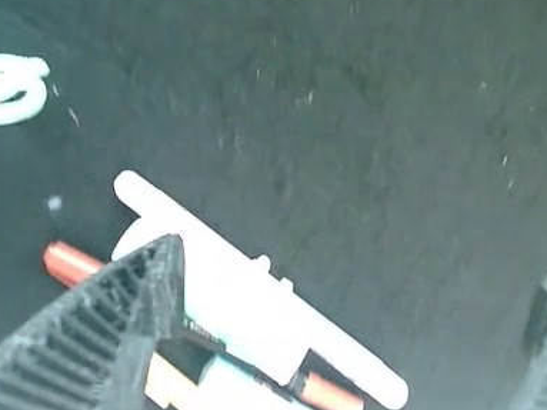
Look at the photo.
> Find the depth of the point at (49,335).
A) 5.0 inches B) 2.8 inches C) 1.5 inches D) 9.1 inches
A) 5.0 inches
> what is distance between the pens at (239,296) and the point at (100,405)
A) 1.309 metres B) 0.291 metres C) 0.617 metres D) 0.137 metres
D) 0.137 metres
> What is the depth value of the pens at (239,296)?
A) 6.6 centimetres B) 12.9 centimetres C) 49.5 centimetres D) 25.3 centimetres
D) 25.3 centimetres
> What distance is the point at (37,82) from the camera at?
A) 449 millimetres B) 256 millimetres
B) 256 millimetres
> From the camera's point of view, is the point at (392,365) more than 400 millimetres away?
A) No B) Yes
A) No
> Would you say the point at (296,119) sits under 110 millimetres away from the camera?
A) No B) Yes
A) No
